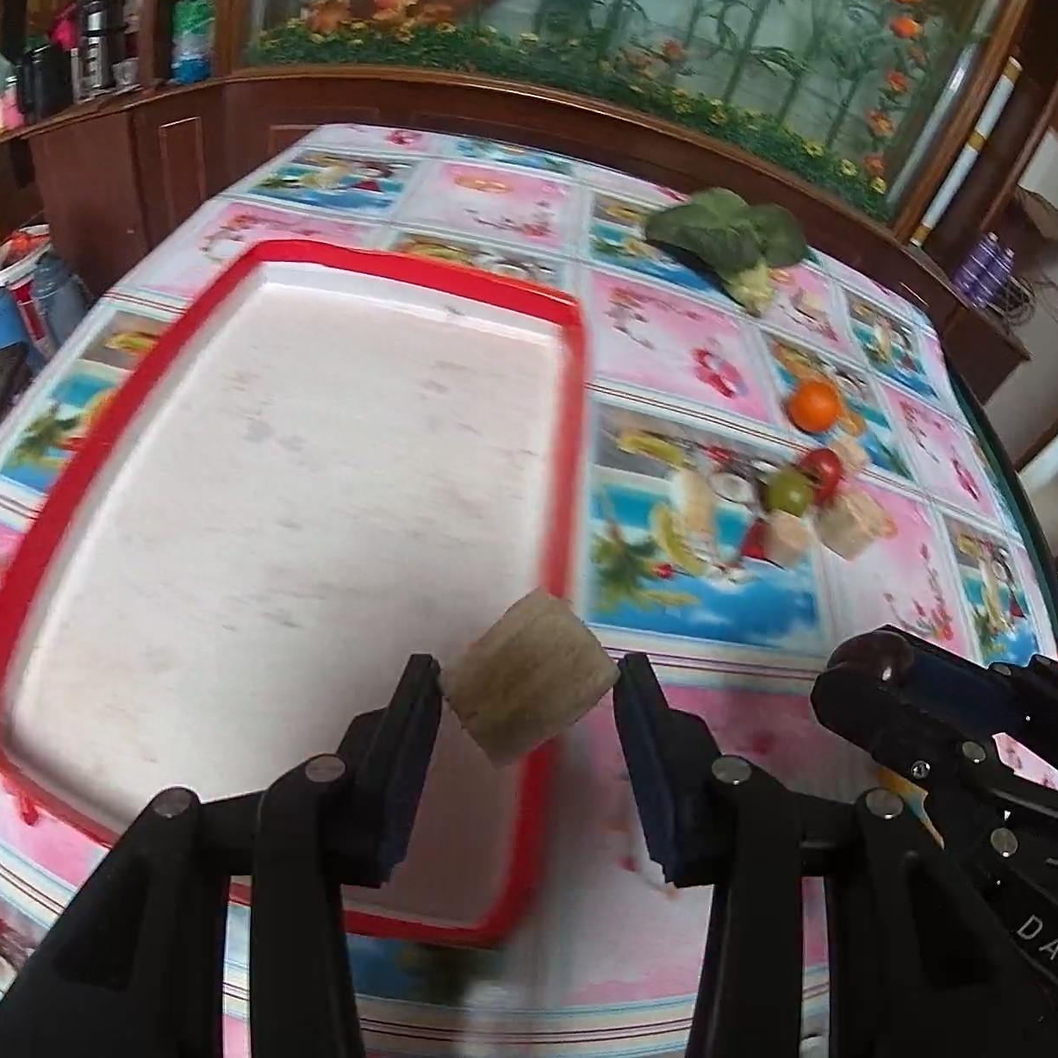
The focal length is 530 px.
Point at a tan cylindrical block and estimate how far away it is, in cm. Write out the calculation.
Position in the image: (530, 686)
Edges: (464, 730), (588, 628)
Apparent size = sqrt((588 - 464)^2 + (730 - 628)^2) = 161 px
Actual size ≈ 3.3 cm
Depth = focal length * actual size / apparent size = 530 * 3.3 / 161 = 10.9 cm
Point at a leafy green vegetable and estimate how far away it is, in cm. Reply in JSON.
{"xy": [731, 235], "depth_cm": 35.4}
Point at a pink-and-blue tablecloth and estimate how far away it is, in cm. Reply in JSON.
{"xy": [669, 331], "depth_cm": 33.0}
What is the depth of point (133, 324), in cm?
22.2
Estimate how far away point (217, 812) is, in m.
0.07
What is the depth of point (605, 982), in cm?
12.7
